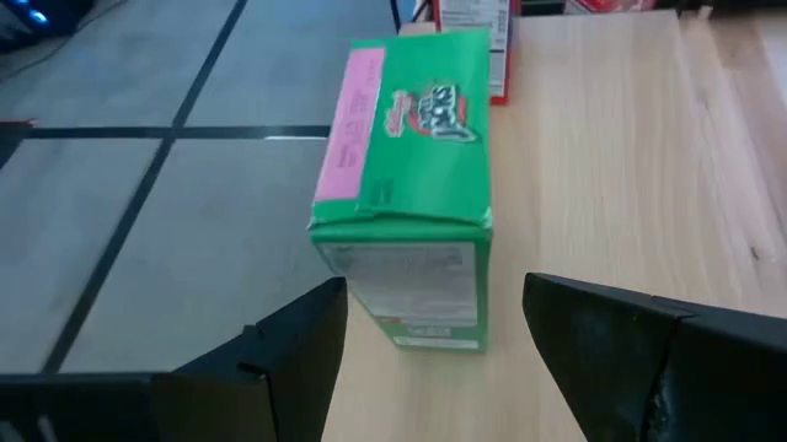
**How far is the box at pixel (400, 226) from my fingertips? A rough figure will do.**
3 centimeters

